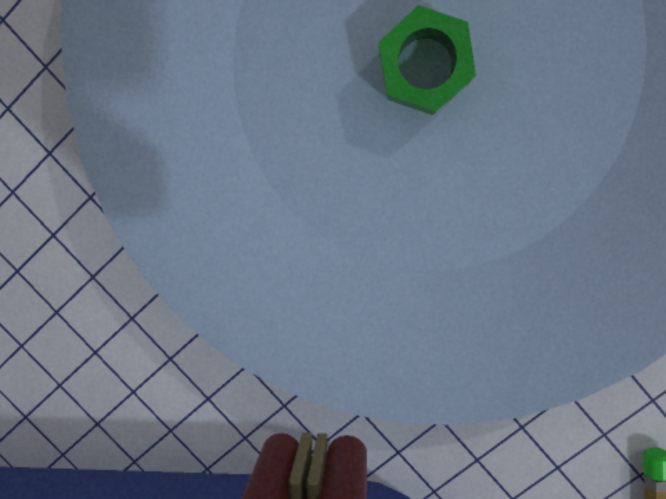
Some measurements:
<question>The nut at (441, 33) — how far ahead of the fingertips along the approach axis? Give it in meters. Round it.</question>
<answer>That'd be 0.08 m.</answer>
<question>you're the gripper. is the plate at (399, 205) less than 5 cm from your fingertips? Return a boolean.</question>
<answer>False</answer>
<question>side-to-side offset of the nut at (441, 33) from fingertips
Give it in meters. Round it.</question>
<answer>Just about 0.03 m to the right.</answer>
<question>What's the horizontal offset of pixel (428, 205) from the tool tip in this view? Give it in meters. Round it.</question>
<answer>It comes to 0.03 m to the right.</answer>
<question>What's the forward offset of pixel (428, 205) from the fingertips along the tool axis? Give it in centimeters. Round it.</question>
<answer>Pixel (428, 205) is 9 cm ahead.</answer>
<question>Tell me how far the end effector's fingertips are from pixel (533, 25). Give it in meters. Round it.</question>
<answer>approx 0.14 m</answer>
